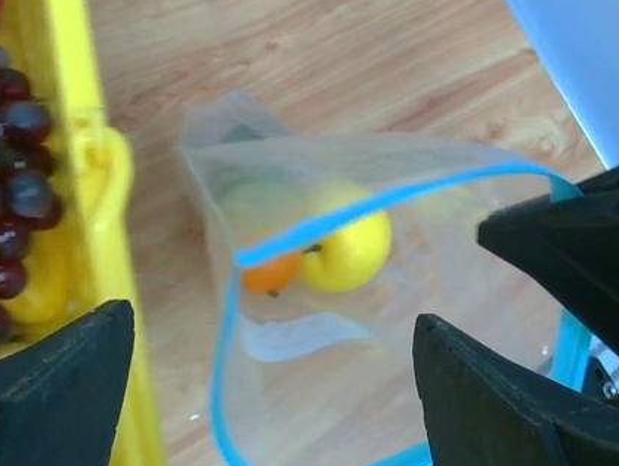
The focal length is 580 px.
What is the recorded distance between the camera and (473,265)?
53.3cm

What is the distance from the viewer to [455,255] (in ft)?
1.733

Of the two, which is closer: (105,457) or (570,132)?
(105,457)

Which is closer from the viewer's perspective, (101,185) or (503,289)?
(101,185)

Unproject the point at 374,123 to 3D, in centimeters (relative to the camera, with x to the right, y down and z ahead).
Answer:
(5.8, -9.8, 52.9)

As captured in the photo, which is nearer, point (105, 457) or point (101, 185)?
point (105, 457)

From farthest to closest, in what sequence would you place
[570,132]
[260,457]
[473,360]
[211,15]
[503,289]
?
1. [570,132]
2. [503,289]
3. [211,15]
4. [260,457]
5. [473,360]

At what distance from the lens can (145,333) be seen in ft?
1.385

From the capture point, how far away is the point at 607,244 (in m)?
0.199

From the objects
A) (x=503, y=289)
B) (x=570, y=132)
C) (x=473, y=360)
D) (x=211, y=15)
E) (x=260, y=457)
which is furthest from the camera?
(x=570, y=132)

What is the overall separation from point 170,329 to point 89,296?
22.6 centimetres

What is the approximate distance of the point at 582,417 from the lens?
8.4 cm

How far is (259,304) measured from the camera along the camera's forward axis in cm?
45.5

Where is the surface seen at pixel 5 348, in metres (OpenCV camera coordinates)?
(-0.135, 0.051, 0.245)

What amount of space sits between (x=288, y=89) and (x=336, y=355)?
0.231m

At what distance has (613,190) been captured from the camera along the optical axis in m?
0.200

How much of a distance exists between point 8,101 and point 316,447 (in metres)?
0.328

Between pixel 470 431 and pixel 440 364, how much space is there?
0.021m

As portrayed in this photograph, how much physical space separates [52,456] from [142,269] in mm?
346

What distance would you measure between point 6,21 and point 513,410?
1.276ft

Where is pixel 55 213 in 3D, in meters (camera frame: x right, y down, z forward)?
(-0.111, -0.008, 0.245)

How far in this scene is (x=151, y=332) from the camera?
16.67 inches

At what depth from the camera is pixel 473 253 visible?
536 mm
